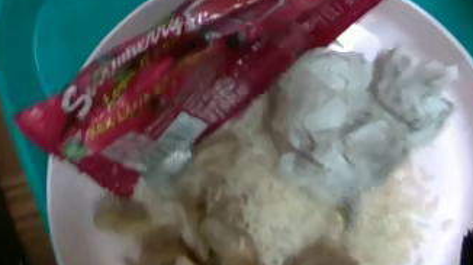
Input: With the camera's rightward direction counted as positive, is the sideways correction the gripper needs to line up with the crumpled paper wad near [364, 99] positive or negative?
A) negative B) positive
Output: B
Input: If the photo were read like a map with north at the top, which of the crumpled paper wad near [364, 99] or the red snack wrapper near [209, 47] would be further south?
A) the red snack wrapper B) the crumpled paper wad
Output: B
